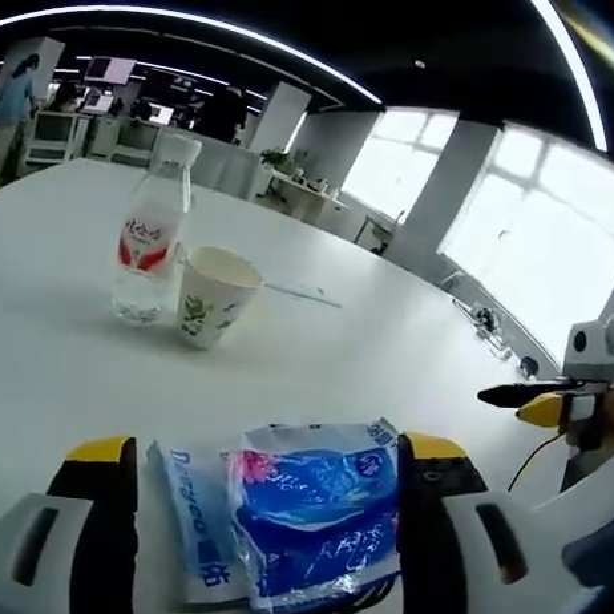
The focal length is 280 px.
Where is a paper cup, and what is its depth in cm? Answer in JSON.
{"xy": [211, 295], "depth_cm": 22.8}
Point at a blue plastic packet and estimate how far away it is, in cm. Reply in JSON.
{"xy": [298, 525], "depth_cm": 10.8}
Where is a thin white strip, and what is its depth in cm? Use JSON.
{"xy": [301, 294], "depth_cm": 46.8}
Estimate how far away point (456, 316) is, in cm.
98.7
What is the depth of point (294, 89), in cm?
422.3
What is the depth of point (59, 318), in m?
0.210
